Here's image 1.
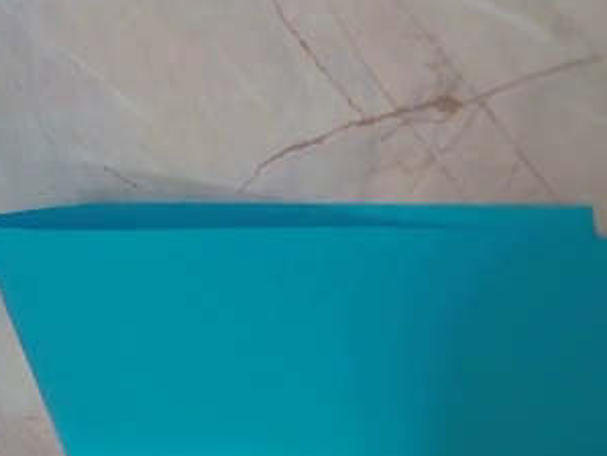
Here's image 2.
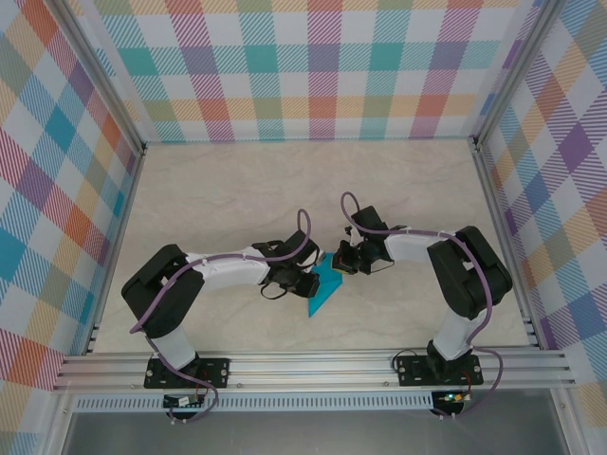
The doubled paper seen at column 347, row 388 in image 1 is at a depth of 8.5 centimeters.
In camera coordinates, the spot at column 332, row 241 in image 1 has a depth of 8.0 centimeters.
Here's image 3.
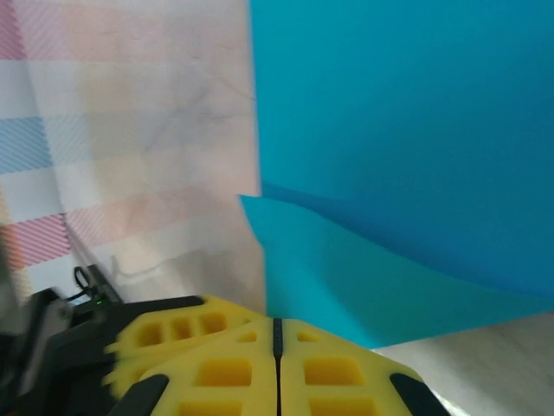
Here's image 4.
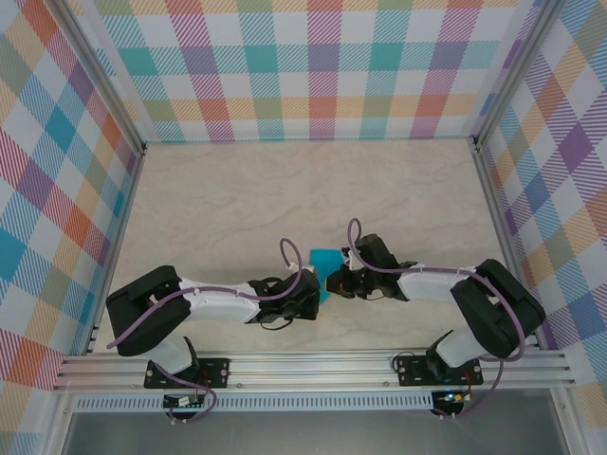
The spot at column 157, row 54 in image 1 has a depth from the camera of 9.5 centimeters.
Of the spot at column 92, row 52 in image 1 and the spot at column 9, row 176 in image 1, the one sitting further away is the spot at column 9, row 176 in image 1.
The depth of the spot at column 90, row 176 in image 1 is 11.3 centimeters.
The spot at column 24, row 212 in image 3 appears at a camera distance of 59.3 centimeters.
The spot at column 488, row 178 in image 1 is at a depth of 6.8 centimeters.
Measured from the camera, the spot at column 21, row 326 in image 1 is 13.1 centimeters away.
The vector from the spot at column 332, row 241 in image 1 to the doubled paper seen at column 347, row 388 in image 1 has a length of 1.7 centimeters.
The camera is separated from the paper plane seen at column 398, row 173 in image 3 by 8.5 centimeters.
